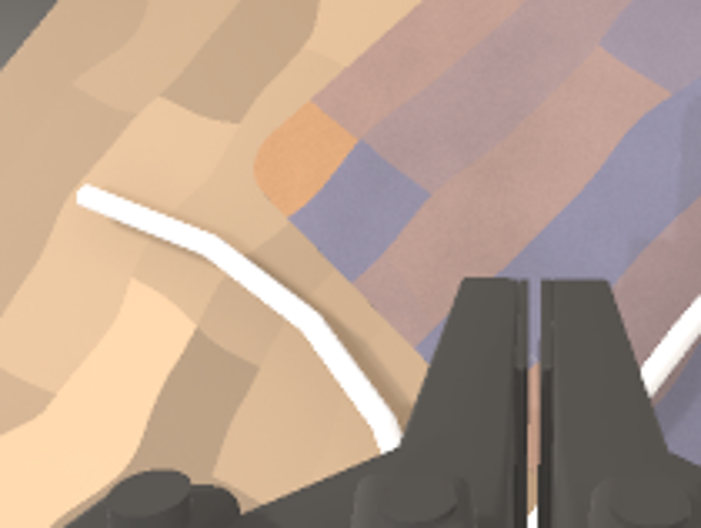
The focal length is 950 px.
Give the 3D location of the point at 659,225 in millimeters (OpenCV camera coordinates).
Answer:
(57, -7, 170)

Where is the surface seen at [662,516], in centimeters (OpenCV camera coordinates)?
(1.7, 1.4, 5.1)

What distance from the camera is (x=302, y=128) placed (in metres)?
0.19

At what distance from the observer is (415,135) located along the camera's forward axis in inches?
7.31

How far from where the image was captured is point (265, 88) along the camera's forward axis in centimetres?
19.8

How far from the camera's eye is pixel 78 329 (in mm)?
193

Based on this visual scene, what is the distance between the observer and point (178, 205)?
7.69 inches

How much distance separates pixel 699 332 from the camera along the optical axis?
160mm

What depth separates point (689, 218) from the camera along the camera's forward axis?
0.17 meters

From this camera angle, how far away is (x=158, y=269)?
0.19 metres

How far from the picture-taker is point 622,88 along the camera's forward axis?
17.9 cm
